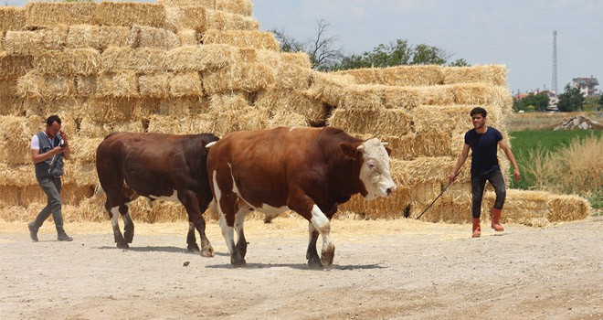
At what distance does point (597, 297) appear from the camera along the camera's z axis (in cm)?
852

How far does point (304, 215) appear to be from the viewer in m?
11.3

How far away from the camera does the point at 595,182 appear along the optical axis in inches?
910

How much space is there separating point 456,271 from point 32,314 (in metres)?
4.33

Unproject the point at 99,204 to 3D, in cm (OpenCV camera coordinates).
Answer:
(-402, 88, 1938)

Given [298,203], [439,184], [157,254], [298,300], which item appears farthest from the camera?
[439,184]

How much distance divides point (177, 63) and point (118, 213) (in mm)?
4546

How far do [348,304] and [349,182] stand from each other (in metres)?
2.83

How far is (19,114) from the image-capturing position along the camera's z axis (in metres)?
19.8

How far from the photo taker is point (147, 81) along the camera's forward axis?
19.1 meters

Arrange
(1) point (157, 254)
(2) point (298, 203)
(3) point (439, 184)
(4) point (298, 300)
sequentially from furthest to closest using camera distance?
(3) point (439, 184) → (1) point (157, 254) → (2) point (298, 203) → (4) point (298, 300)

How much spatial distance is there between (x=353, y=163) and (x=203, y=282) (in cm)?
228

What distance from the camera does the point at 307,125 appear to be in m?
18.7

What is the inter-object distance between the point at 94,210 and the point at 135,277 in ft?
27.7

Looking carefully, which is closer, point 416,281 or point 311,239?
point 416,281

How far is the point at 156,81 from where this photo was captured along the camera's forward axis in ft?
62.6

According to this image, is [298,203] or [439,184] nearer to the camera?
[298,203]

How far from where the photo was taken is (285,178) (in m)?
11.6

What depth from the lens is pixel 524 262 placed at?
10.6 metres

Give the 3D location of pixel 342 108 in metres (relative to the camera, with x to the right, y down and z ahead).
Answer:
(0.78, -1.00, 18.78)

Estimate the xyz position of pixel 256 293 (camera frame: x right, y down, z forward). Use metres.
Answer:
(-0.45, 1.33, 9.77)

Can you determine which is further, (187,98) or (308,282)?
(187,98)

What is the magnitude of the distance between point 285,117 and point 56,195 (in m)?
4.82
